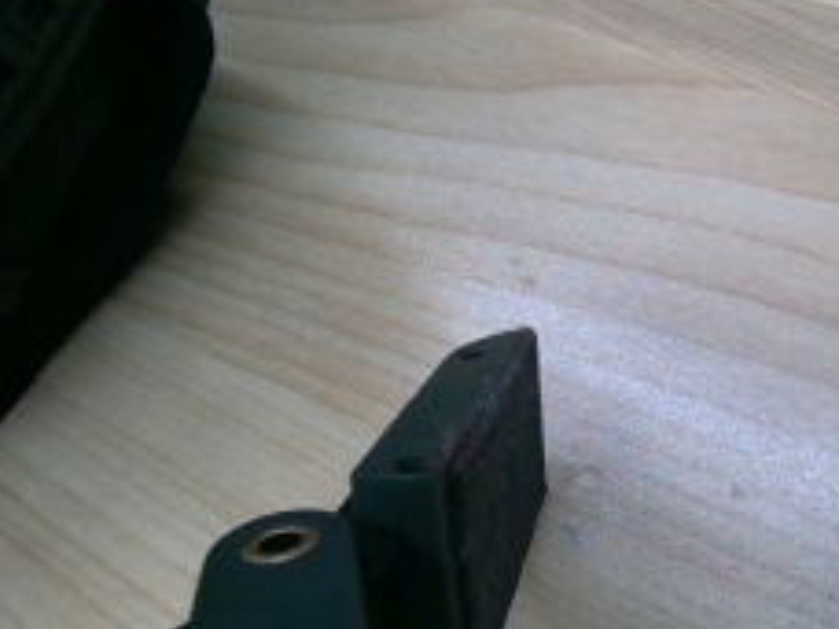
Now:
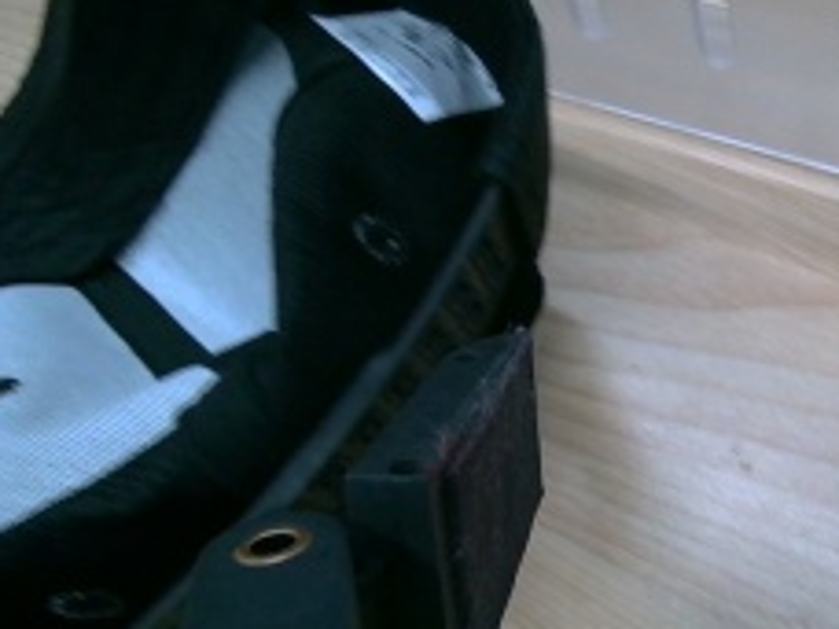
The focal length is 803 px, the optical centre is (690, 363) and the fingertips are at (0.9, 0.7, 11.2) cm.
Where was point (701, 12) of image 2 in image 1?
out of view
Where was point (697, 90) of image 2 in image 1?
out of view
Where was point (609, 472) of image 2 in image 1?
[341, 295]
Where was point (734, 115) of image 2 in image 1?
out of view
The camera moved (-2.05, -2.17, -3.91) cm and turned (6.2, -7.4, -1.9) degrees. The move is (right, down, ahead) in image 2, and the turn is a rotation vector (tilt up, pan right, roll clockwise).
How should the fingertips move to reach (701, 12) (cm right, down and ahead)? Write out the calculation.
In image 1: out of view, so can't triangulate
Depth: about 19.5 cm
Right of the camera = (x - centre x) * depth / focal length = (701 - 690) * 19.5 / 803 = 0.3 cm
Down from the camera = (y - centre y) * depth / focal length = (12 - 363) * 19.5 / 803 = -8.5 cm
Offset = (right, down, depth) - fingertips = (0.3, -8.5, 19.5) - (0.9, 0.7, 11.2) = (-0.6, -9.2, 8.3) cm
Between the fingers? no
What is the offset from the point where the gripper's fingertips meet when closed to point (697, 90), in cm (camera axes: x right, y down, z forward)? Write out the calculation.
In image 1: out of view, so can't triangulate
Depth: about 21.5 cm
Right of the camera = (x - centre x) * depth / focal length = (697 - 690) * 21.5 / 803 = 0.2 cm
Down from the camera = (y - centre y) * depth / focal length = (90 - 363) * 21.5 / 803 = -7.3 cm
Offset = (right, down, depth) - fingertips = (0.2, -7.3, 21.5) - (0.9, 0.7, 11.2) = (-0.7, -8.0, 10.3) cm
Between the fingers? no
